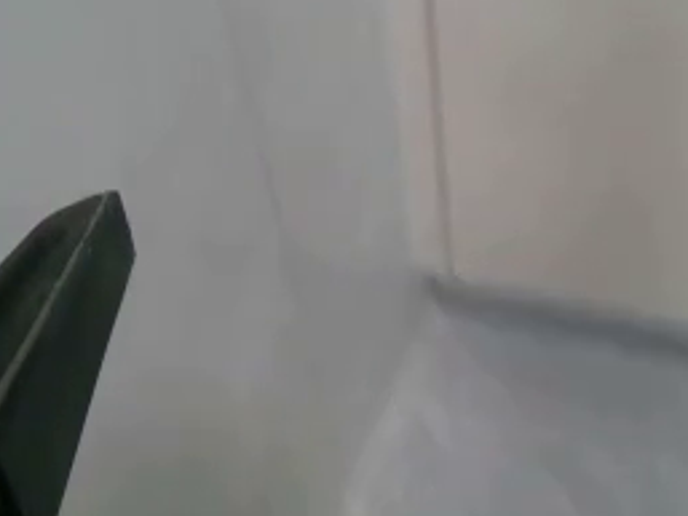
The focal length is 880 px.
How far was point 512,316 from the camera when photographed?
3.024ft

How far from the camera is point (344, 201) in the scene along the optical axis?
0.669m

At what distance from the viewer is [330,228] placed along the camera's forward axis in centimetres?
65.6

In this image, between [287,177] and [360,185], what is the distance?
127 mm

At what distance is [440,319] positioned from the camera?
3.041 ft

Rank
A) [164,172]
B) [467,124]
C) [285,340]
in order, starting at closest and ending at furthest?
[164,172]
[285,340]
[467,124]

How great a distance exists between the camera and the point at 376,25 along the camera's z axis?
2.157ft

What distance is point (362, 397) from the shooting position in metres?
0.787

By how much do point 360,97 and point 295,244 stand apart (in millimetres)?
129

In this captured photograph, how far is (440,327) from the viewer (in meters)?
0.922

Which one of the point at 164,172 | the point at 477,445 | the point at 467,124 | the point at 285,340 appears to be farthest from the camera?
the point at 477,445

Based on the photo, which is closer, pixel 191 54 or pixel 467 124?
pixel 191 54

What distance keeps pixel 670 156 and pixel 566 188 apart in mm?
91

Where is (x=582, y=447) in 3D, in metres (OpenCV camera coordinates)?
(0.225, 0.180, 0.815)

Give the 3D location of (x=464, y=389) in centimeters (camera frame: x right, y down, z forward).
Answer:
(12.0, 13.1, 87.0)

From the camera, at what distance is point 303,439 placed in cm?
68.1

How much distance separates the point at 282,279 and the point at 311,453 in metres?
0.179

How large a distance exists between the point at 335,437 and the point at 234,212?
0.299 metres

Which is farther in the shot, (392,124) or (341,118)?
(392,124)

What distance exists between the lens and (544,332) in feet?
2.981

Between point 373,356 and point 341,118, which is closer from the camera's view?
point 341,118

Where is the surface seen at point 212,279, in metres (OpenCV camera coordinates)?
(-0.076, 0.012, 0.509)

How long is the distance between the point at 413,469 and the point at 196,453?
33.4 centimetres
